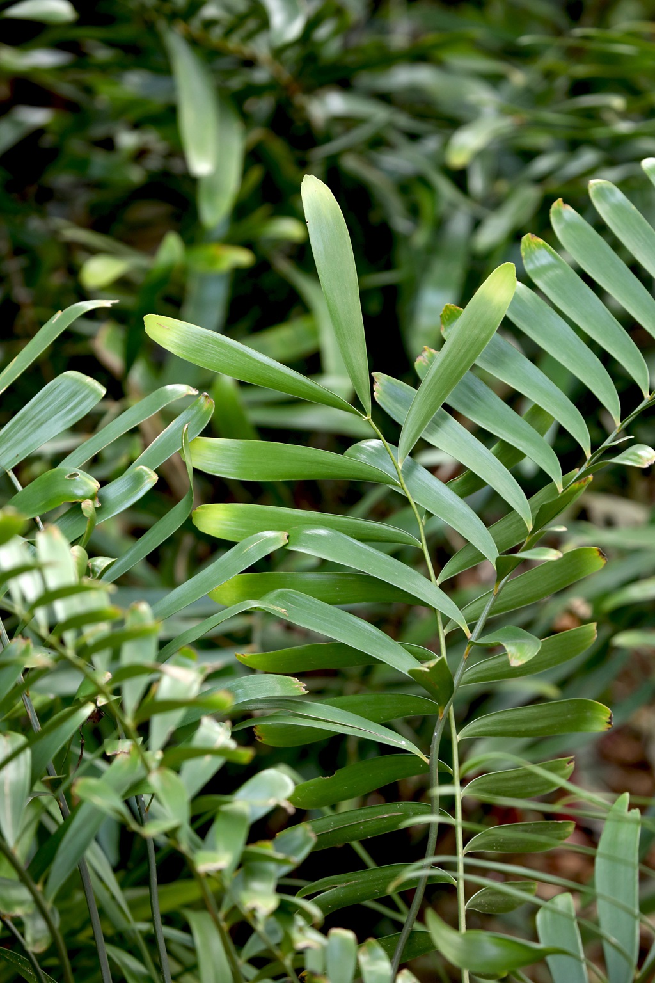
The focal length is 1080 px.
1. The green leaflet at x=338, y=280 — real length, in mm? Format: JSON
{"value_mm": 125}
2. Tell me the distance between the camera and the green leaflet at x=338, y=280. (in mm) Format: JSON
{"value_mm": 544}
